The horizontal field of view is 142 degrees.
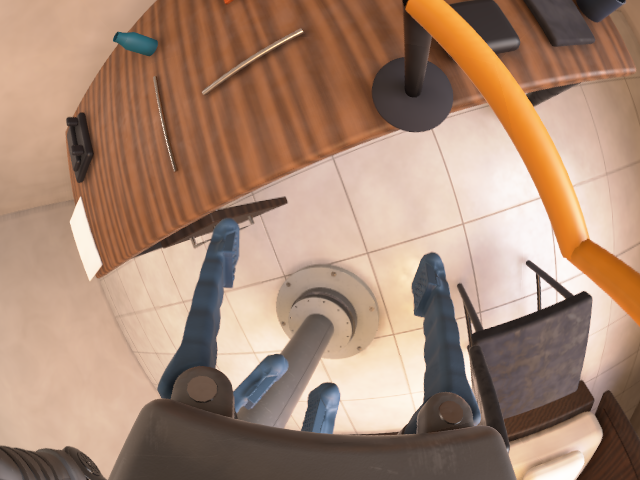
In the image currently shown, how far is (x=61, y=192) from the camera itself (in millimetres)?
1672

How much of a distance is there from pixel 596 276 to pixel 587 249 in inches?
0.80

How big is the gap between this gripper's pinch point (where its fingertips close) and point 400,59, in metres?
0.319

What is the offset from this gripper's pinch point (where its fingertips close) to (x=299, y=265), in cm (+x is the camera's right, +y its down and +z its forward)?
(-10.9, 11.6, 110.1)

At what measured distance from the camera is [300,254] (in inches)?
49.67

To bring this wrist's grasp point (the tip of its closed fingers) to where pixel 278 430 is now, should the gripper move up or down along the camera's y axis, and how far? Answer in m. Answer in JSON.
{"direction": "down", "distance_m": 0.033}

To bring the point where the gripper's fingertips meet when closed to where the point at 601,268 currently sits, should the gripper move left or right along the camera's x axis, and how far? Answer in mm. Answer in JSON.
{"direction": "right", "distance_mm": 152}

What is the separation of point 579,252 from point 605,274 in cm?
2.9

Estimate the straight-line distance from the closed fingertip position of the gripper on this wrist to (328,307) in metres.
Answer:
0.991

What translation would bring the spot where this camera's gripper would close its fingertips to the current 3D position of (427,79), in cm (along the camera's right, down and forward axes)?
(14.3, -23.4, 11.3)

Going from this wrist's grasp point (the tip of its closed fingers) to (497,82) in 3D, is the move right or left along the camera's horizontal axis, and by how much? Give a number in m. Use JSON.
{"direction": "right", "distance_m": 0.096}

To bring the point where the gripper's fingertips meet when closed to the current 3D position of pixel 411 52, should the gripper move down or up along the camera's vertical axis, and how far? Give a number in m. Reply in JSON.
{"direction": "up", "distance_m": 0.177}

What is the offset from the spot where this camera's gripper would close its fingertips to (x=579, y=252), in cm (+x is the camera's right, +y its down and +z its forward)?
(15.8, -0.3, -7.2)

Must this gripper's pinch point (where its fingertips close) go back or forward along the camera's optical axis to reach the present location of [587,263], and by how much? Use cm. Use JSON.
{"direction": "back", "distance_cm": 8.1}

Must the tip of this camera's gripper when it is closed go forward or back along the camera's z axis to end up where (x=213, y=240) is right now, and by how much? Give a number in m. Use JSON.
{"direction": "back", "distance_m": 0.030}

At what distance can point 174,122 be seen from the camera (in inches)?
17.75

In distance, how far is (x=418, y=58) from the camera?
185 millimetres

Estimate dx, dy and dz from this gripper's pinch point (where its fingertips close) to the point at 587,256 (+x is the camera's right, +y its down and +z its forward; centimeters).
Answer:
(15.6, 0.0, -8.0)

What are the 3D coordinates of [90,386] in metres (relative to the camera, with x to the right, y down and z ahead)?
(-2.355, 1.503, 1.589)
